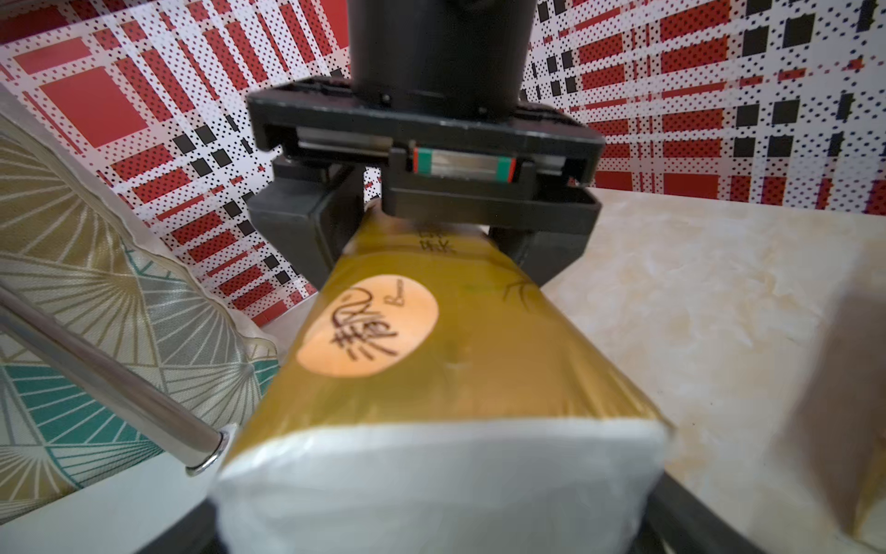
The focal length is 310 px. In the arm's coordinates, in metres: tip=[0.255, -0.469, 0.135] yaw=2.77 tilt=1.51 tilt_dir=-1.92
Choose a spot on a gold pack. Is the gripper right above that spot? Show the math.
Gold pack: pixel (445, 336)
Going straight down, the gripper lands at: (448, 449)
Offset right in the picture: about 0.017 m
Offset up in the picture: about -0.010 m (measured in the arm's xy plane; from this camera angle, the point appears above the landing spot)
Picture right, in the arm's axes = (cos(yaw), sin(yaw)) = (cos(2.77), sin(2.77)) = (-0.932, 0.363)
Picture up, in the arm's axes = (-sin(yaw), cos(yaw)) = (-0.363, -0.932)
Move = offset right * picture right + offset up * picture up = 0.017 * (-0.932, 0.363) + (-0.010) * (-0.363, -0.932) = (-0.012, 0.015) m
Goal = tip + move = (0.255, -0.469) + (-0.012, 0.015) = (0.243, -0.454) m
Distance to move = sqrt((-0.012)^2 + 0.015^2) = 0.019 m
Lined up (within 0.02 m)? 0.019 < 0.02, so yes
